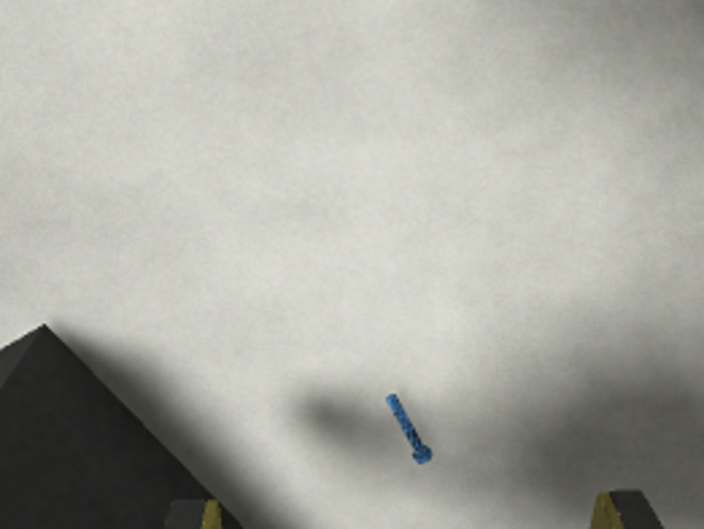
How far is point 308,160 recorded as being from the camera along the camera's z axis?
0.511 ft

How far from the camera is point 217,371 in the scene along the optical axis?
0.18 meters

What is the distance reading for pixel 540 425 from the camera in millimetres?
190

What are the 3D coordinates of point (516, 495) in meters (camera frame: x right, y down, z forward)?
(0.047, 0.065, 0.202)

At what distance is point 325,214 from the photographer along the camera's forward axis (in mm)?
162

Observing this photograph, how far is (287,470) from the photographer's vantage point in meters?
0.20

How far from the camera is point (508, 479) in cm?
19.9

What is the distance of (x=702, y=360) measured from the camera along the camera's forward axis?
180 mm

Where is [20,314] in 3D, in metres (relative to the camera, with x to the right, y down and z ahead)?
(-0.080, 0.012, 0.175)

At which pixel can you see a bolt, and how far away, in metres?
(408, 430), 0.187 metres

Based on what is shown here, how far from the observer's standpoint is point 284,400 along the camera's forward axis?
18.7 cm
